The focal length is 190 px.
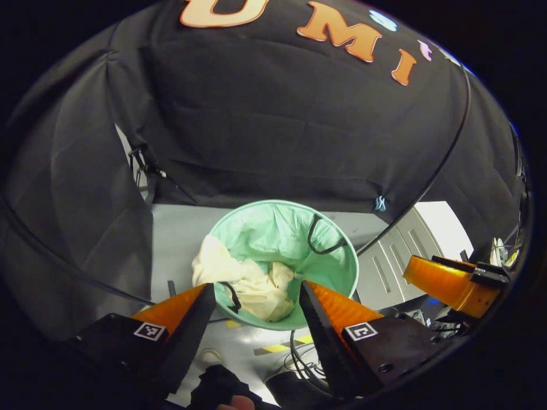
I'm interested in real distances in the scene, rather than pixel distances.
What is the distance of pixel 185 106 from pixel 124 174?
15.11 inches

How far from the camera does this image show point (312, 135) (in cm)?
69.9

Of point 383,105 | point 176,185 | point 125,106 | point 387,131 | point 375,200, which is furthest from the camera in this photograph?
point 375,200

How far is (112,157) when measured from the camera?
438 mm

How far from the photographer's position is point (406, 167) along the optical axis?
0.859m

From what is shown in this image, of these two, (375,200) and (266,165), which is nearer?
(266,165)

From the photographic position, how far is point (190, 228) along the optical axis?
84.2 cm

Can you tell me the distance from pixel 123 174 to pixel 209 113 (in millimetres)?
434

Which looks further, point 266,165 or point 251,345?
point 266,165

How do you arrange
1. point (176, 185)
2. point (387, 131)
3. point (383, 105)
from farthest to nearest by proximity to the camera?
point (176, 185)
point (387, 131)
point (383, 105)

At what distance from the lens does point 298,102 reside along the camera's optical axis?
55.8 centimetres

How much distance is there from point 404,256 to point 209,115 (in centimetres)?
95.3

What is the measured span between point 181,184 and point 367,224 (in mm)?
1255

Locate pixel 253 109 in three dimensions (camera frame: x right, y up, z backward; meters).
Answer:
(-0.063, 0.391, -0.568)

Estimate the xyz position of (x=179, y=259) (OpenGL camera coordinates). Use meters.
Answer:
(-0.421, -0.283, -0.709)

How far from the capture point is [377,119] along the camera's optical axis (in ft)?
2.037

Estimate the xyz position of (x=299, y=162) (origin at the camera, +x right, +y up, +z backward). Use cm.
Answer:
(12.3, 22.4, -82.3)

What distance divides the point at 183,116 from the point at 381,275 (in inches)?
43.36

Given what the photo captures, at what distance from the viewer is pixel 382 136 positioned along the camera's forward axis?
697 mm

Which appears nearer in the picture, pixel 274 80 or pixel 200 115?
pixel 274 80

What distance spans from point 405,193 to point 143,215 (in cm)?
161.6

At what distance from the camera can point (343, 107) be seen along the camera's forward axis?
1.922 ft

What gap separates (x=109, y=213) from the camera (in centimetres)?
44.1
